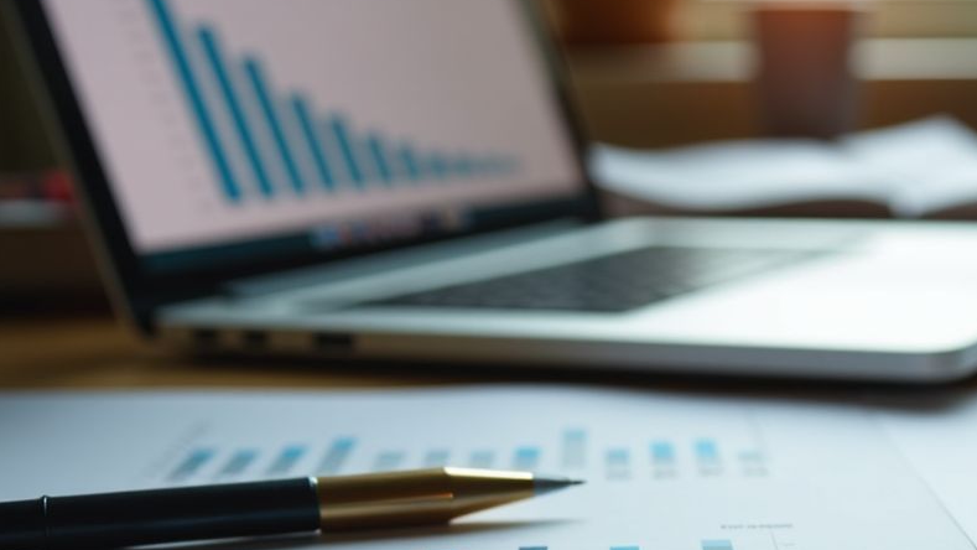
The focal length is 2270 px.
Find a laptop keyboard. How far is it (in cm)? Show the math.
Position in the image: (603, 280)
Opposite edges: (367, 304), (820, 254)
Size in the image = √((820 − 367)² + (304 − 254)²) = 456 px
Real size ≈ 21.0 cm
Depth = focal length × real size ÷ size in the image = 2270 × 21.0 ÷ 456 = 104.5 cm
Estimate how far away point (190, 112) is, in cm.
99.9
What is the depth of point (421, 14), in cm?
117.5
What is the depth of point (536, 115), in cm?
124.9
